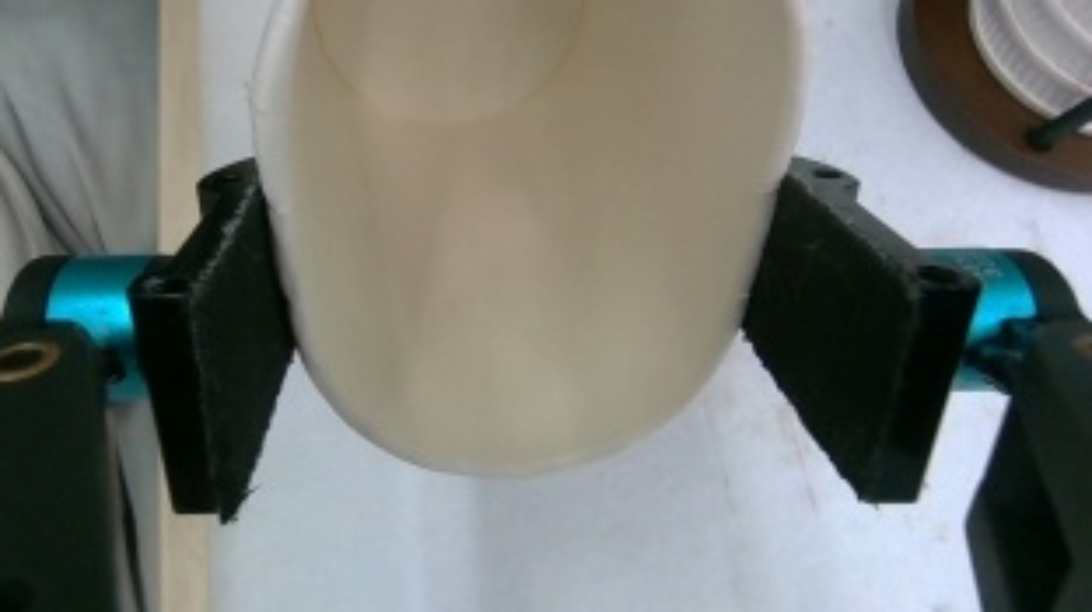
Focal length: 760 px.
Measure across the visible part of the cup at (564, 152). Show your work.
True size ≈ 6.6 cm
Endpoints: (257, 152), (789, 152)
Size in the image = 789 − 257 = 532 px
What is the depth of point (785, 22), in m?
0.091
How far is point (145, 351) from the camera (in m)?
0.073
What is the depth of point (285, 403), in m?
0.213
